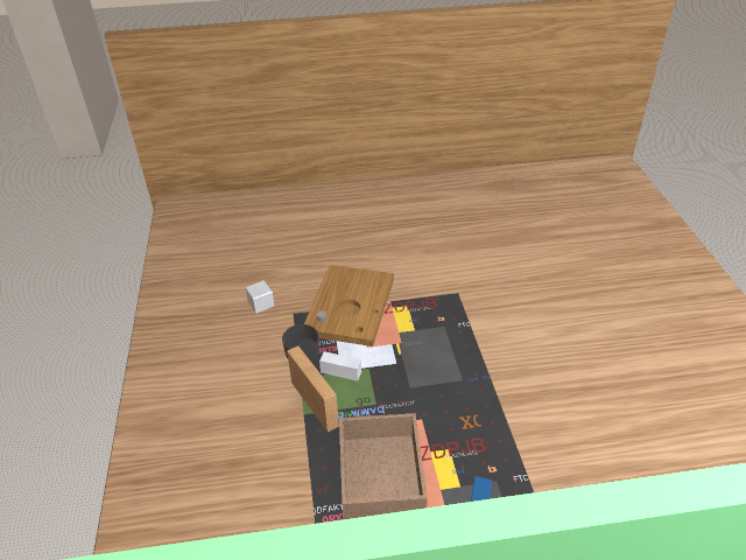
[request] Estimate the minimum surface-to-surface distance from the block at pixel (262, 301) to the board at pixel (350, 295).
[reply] ~6.6 centimeters
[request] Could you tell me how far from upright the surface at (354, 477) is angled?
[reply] ~90°
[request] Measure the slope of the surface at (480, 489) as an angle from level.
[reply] ~0°
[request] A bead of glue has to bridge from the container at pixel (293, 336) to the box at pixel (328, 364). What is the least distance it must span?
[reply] ~1.7 centimeters
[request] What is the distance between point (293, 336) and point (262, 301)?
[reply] ~9.0 centimeters
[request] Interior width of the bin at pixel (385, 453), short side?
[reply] ~9.2 centimeters
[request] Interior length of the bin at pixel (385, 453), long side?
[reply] ~11.6 centimeters
